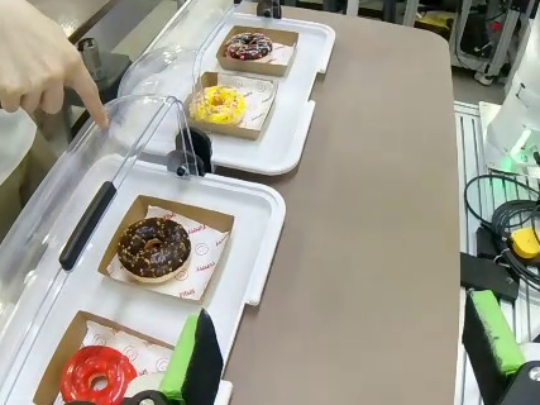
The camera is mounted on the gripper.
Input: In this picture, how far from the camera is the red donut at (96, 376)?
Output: ~45.6 centimeters
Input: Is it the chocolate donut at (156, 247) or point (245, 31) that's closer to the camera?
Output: the chocolate donut at (156, 247)
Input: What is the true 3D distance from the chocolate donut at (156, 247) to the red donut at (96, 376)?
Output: ~17.8 centimeters
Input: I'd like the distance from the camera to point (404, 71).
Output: ~87.2 centimeters
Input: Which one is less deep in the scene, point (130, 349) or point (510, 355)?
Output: point (510, 355)
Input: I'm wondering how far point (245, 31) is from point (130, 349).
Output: ~66.3 centimeters
